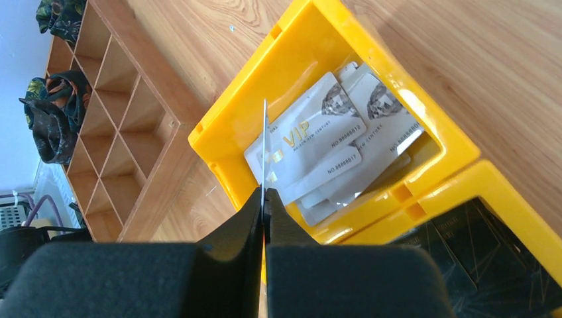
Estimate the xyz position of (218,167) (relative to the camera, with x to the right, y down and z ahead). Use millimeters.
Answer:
(-52, 9, 249)

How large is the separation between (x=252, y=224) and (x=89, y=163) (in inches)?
18.30

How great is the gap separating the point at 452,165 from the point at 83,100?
429 millimetres

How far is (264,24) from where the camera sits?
0.871 feet

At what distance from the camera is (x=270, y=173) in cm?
24.3

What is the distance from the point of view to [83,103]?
380 millimetres

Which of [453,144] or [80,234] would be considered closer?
[453,144]

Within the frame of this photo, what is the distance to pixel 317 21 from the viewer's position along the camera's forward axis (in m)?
0.16

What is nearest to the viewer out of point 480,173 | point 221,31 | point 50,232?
point 480,173

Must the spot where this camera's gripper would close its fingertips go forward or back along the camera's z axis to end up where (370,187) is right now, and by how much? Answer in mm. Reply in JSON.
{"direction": "forward", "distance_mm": 45}

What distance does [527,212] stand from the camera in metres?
0.10

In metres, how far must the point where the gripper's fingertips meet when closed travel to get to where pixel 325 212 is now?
0.09

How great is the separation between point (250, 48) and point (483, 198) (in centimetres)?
23.2

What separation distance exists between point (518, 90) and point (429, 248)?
10.7 cm

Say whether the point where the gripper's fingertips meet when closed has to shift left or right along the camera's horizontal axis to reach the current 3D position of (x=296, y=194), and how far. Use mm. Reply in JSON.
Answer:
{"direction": "right", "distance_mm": 20}

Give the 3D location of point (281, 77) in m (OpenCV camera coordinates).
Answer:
(0.002, -0.054, 0.194)

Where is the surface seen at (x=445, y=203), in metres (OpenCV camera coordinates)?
(0.069, 0.019, 0.117)

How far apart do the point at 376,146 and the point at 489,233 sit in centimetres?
8.1

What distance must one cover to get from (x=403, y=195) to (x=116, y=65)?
0.38m

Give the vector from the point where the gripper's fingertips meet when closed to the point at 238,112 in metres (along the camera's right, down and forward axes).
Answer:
(-0.023, -0.052, 0.055)

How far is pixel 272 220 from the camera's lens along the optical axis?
0.319ft

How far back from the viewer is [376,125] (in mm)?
188

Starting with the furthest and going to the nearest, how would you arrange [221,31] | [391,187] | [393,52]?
[221,31]
[393,52]
[391,187]

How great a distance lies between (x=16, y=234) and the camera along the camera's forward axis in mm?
389

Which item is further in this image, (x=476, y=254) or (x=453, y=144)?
(x=476, y=254)

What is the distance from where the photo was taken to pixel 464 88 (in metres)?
0.18

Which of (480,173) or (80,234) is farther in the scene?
(80,234)
